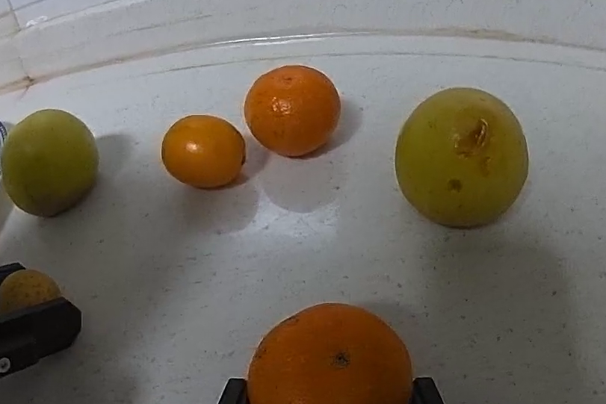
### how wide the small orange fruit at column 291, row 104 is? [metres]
0.039 metres or so.

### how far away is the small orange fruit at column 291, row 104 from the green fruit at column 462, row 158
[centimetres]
Straight line: 7.5 centimetres.

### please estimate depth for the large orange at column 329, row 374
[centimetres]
I'd say 10.0 centimetres.

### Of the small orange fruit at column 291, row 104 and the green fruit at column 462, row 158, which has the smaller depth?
The green fruit sits closer.

